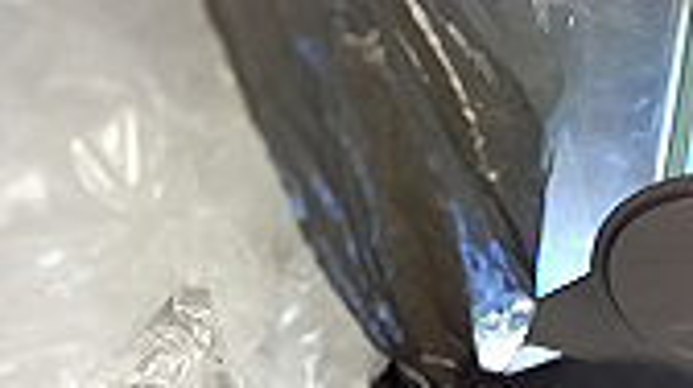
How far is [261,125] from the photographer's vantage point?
147 mm

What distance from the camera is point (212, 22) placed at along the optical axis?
12.7 centimetres

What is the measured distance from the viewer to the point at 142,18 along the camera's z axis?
12.8cm

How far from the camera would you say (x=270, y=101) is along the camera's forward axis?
0.420ft

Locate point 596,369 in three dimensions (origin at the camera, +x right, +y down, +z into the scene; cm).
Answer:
(8.9, 6.2, 13.3)

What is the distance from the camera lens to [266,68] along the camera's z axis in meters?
0.119

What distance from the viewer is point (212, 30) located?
0.128 m

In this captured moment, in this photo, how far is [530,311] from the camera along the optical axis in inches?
5.77

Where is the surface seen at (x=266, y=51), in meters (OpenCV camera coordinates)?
(-0.025, -0.044, 0.116)

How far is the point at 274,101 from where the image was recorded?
12.4 cm

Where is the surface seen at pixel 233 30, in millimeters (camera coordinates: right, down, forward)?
(-38, -55, 126)

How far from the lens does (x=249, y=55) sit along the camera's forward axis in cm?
12.8
